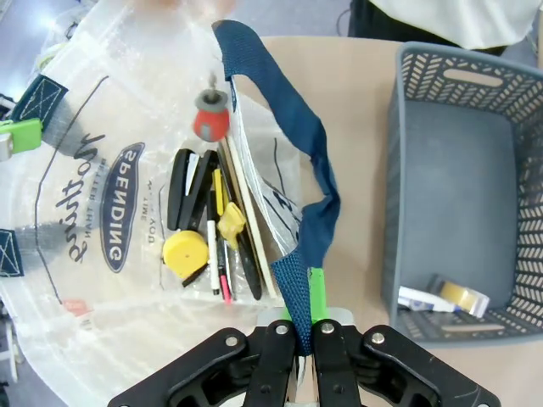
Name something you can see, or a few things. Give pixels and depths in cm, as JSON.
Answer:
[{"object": "yellow tape roll", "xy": [462, 297], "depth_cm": 31.9}, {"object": "white packet", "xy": [415, 298], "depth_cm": 34.4}]

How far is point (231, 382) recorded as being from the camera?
3.72 inches

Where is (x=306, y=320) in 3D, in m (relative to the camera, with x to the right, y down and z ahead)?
(0.011, 0.040, 0.106)

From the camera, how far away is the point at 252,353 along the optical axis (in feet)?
0.306

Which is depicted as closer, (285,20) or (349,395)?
(349,395)

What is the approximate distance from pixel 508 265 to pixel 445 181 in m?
0.156

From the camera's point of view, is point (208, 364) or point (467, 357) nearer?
point (208, 364)

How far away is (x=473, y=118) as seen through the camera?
0.372 metres

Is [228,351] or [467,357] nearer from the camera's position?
[228,351]

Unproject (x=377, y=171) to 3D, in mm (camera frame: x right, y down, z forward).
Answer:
(135, -50, 391)

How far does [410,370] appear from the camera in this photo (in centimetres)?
7.7

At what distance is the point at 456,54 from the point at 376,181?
0.641ft

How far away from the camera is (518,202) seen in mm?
343

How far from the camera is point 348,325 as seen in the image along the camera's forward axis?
0.355ft

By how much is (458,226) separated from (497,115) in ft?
0.609

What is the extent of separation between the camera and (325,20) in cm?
103.8

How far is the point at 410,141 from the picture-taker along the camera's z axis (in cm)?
38.6

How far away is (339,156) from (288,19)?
944 mm
